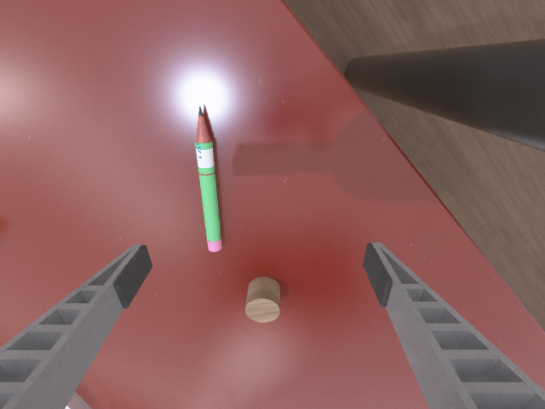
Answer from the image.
Query: If I'm looking through this camera, how far away is the marker near (208,184)? Tell me briefly.
Result: The distance between the lens and the marker near (208,184) is 21.1 centimeters.
Query: Is the marker near (208,184) on the left or right of the gripper as seen in the photo? Tell me briefly.
Result: To reach the marker near (208,184), the hand has to go left.
Query: The point at (414,168) left of the gripper?
Result: no
